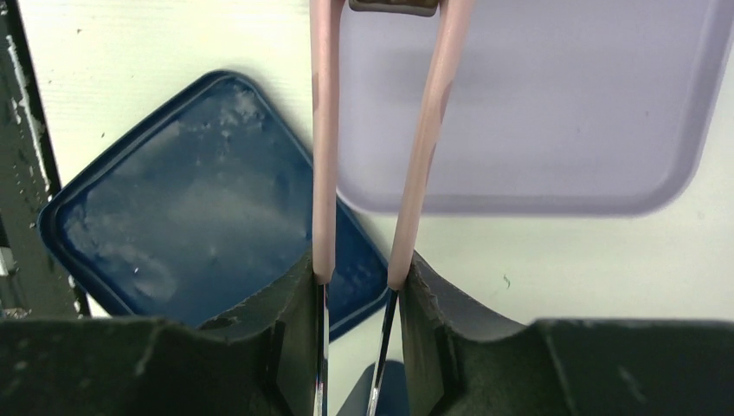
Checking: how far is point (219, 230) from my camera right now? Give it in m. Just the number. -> 0.253
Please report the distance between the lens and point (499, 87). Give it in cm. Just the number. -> 22.0
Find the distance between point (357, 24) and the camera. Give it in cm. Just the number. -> 21.2
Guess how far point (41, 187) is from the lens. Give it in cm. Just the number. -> 25.0
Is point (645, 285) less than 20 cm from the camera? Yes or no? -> no
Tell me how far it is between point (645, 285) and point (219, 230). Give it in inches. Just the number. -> 11.6
